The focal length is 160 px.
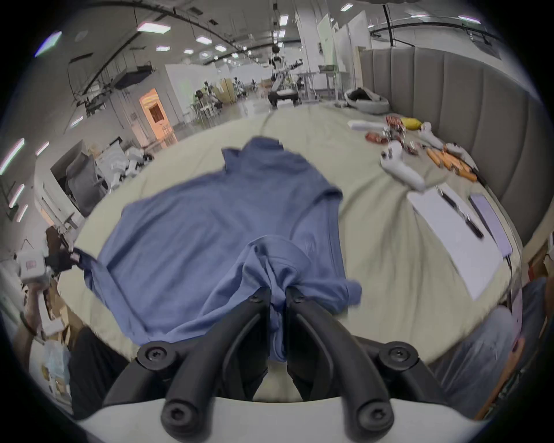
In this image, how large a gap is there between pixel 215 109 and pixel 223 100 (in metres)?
0.99

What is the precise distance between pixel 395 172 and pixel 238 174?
336 millimetres

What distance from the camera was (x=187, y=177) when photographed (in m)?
0.44

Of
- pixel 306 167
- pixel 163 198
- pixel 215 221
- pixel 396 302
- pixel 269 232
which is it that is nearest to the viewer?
pixel 396 302

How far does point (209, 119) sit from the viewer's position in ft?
14.24

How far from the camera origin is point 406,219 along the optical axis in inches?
7.89

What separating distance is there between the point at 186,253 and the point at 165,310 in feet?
0.33

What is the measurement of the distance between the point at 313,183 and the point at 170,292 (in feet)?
0.99

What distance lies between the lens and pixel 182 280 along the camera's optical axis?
8.34 inches

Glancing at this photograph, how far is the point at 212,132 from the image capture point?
2.587 feet

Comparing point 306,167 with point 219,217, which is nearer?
point 219,217

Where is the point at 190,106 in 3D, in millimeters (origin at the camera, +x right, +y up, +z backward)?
(-3478, 4613, -4893)

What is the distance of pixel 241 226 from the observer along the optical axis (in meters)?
0.26

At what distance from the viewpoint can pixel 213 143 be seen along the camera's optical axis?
23.86 inches

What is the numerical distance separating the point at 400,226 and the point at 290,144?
356 mm

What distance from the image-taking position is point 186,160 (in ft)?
1.84

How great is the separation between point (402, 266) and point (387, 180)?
177 mm

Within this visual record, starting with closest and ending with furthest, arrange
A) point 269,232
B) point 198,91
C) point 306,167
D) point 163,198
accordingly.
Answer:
point 269,232
point 306,167
point 163,198
point 198,91

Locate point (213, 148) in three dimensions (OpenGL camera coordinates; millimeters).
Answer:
(-243, 285, -564)

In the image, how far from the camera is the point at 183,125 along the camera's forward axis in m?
5.21

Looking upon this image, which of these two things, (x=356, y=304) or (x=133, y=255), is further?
(x=133, y=255)

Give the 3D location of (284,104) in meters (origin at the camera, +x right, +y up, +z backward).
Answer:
(0.142, 2.353, -2.748)
